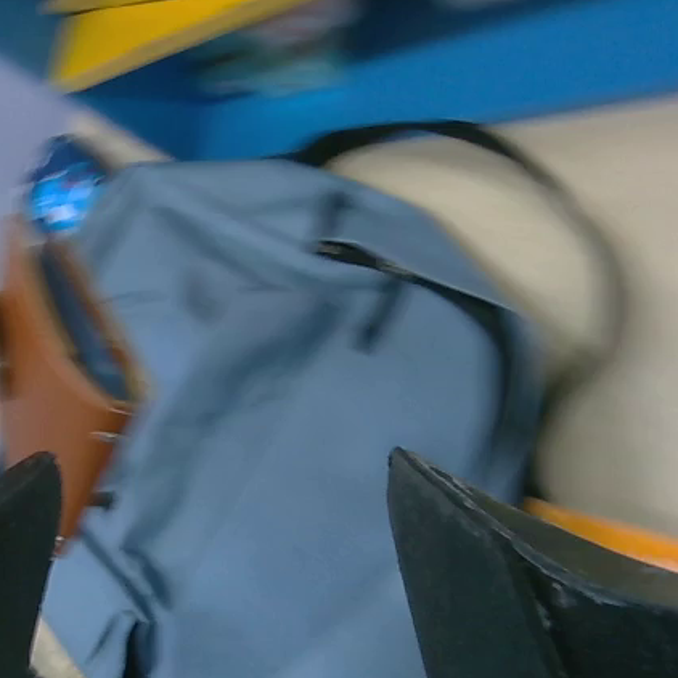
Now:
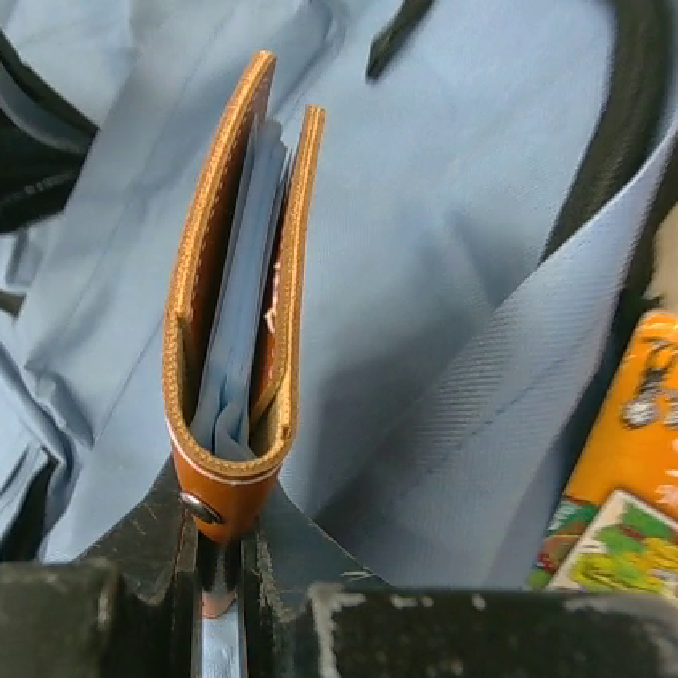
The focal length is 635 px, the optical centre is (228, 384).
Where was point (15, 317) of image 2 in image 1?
[107, 509]
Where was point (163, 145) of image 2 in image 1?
[220, 389]
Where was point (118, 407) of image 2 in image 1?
[192, 576]
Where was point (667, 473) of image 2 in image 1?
hidden
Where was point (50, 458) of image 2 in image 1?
[136, 619]
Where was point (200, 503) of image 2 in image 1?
on the gripper
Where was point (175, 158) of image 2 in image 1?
[229, 397]
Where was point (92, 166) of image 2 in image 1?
[170, 404]
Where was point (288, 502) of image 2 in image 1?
on the gripper
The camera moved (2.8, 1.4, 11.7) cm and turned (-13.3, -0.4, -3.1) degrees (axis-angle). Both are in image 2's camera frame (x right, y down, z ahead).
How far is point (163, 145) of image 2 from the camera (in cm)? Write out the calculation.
Same point in image 1: (220, 389)
Lens distortion: small
Without the rotation = (220, 389) rotated by (13.3, 0.4, 3.1) degrees = (228, 239)
Shift in y = 239 - 145 = 94 px
Pixels from centre = 239 - 384 = -145 px
Depth = (focal length * move down - pixels from centre * move ahead) / shift = (635 * 1.4 - (-145) * 11.7) / 94 = (889 - (-1696.5)) / 94 = 2585.5 / 94 = 27.5 cm
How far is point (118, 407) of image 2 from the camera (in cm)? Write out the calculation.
Same point in image 1: (192, 576)
Lens distortion: small
Without the rotation = (192, 576) rotated by (13.3, 0.4, 3.1) degrees = (192, 421)
Shift in x = 192 - 118 = 74 px
Pixels from centre = 192 - 228 = -36 px
Depth = (focal length * move right - pixels from centre * move ahead) / shift = (635 * 2.8 - (-36) * 11.7) / 74 = (1778 - (-421.2)) / 74 = 2199.2 / 74 = 29.7 cm
